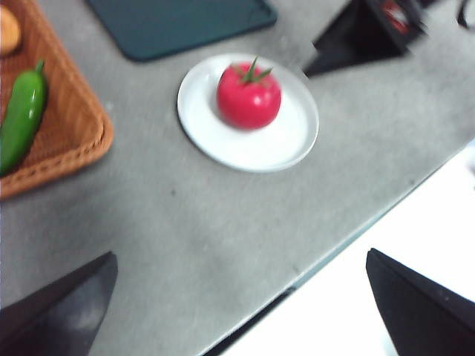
> As pictured, are the gripper fingers to the left or the right of the green pepper at (22, 120)?
right
> Say right or left: where are the gripper jaws relative to the plate at (269, 148) in the photo?
left
> Could you check if the green pepper at (22, 120) is to the left or right of the tomato at (248, 93) in this image?
left
> Tell me: right or left, which direction moves the gripper toward the basket at (75, 135)?
left
> Image-space vertical direction needed to move the tomato at (248, 93) onto the plate at (269, 148): up or down?
down
